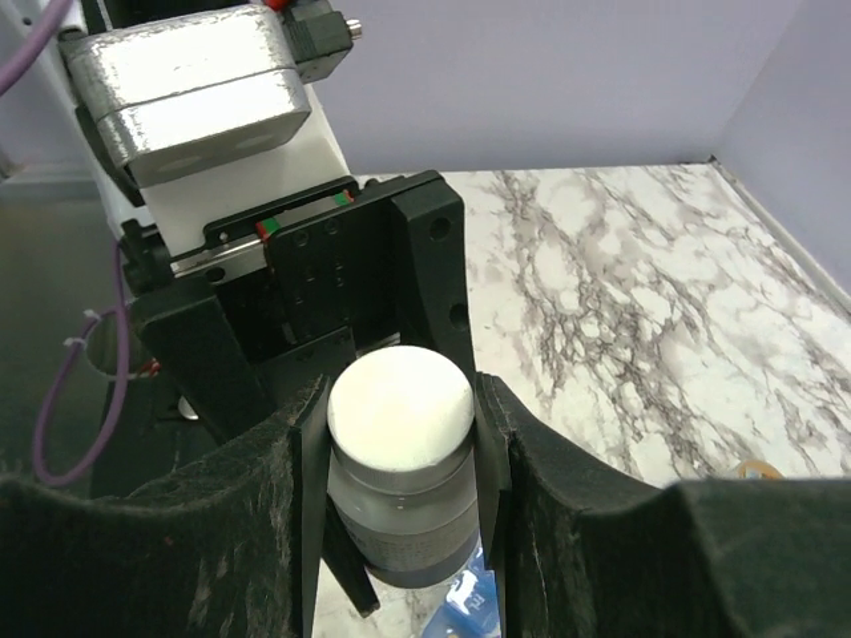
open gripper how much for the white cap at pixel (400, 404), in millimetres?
approx. 36 mm
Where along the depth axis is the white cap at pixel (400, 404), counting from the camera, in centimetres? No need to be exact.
approx. 13 cm
